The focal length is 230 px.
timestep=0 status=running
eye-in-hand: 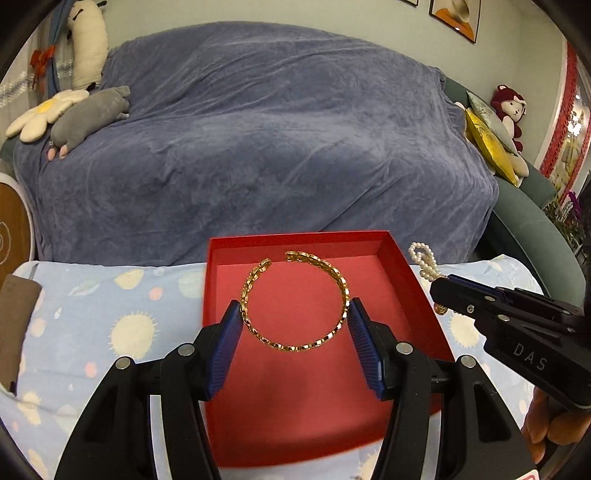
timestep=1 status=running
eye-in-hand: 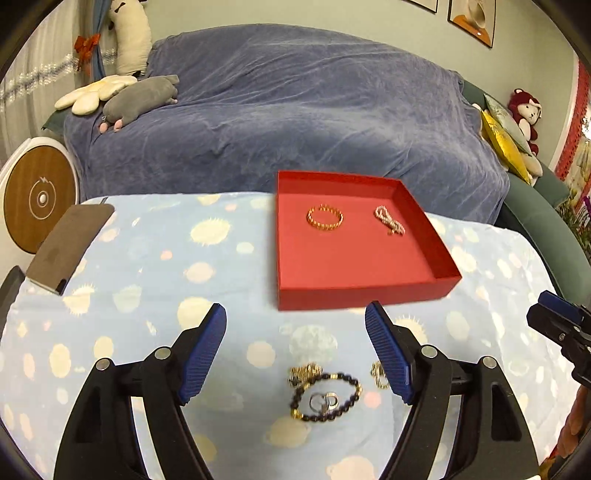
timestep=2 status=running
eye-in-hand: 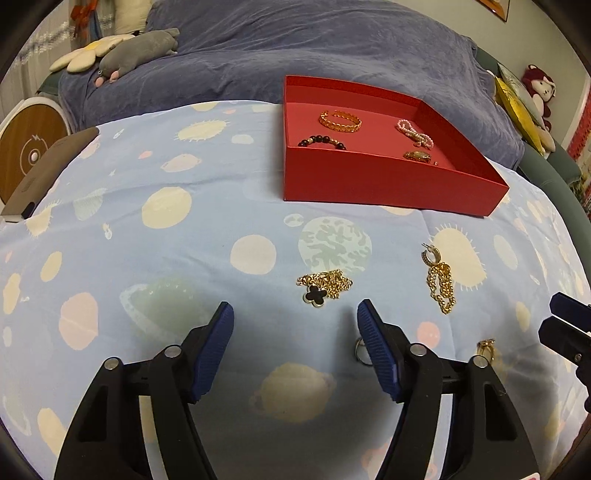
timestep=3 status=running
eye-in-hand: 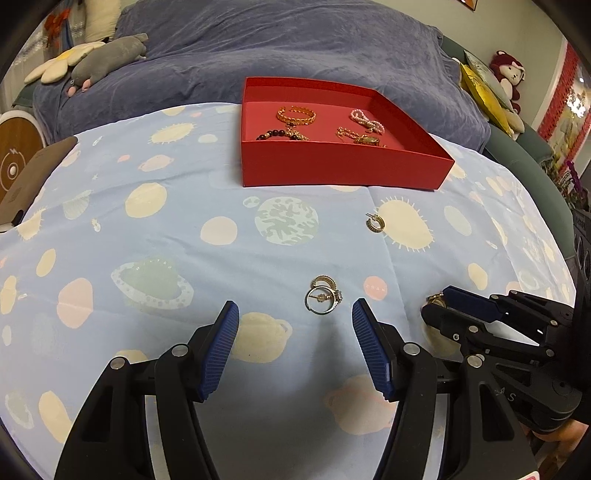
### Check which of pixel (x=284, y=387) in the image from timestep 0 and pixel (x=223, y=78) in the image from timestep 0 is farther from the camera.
Pixel (x=223, y=78) in the image from timestep 0

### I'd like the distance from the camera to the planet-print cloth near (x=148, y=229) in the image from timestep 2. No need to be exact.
15 centimetres

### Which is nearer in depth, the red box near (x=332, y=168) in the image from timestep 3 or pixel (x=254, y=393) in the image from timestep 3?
Pixel (x=254, y=393) in the image from timestep 3

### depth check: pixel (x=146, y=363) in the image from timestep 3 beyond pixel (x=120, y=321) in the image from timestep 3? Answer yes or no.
No

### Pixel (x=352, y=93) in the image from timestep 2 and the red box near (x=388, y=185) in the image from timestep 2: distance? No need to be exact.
24 centimetres

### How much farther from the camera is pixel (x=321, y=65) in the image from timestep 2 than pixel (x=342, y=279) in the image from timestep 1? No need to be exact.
28 centimetres

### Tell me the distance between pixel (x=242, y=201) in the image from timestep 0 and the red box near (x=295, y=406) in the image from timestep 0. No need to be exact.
58 centimetres

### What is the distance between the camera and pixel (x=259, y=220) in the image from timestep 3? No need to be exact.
18 centimetres

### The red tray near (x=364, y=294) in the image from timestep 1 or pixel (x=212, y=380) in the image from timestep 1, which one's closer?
Pixel (x=212, y=380) in the image from timestep 1

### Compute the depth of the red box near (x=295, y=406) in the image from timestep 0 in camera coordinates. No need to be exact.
18 centimetres

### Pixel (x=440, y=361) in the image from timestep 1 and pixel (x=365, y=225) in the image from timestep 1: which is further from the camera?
Pixel (x=365, y=225) in the image from timestep 1

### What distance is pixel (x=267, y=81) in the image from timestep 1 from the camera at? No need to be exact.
89 centimetres

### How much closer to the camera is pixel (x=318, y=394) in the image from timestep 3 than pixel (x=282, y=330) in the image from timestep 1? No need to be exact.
12 centimetres

